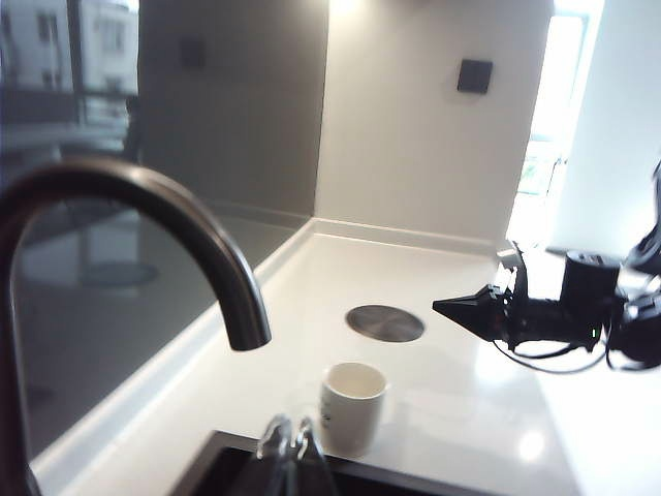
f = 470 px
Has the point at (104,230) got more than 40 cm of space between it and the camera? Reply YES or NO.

YES

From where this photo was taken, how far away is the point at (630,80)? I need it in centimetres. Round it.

290 cm

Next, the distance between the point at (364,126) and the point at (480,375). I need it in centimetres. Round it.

91 cm

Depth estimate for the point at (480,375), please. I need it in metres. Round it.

0.84 m

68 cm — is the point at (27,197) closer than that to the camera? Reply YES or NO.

YES

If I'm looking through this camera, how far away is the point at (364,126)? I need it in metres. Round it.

1.49 m

